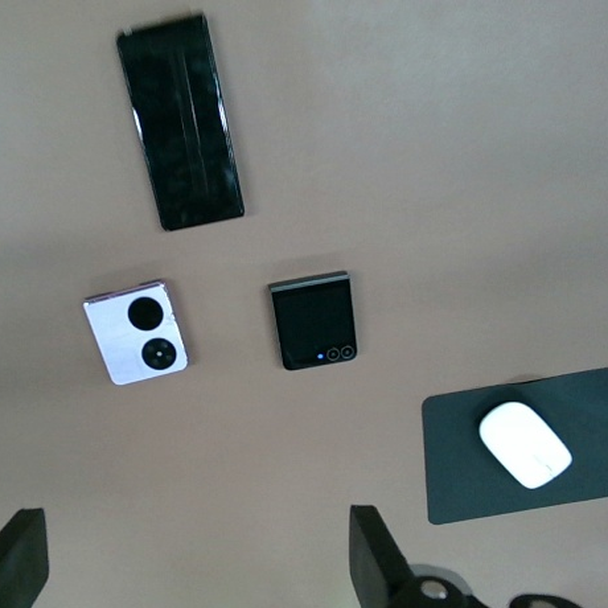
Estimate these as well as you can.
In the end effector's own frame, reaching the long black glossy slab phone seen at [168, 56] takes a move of 0.04 meters left, 0.25 meters up and 0.25 meters forward.
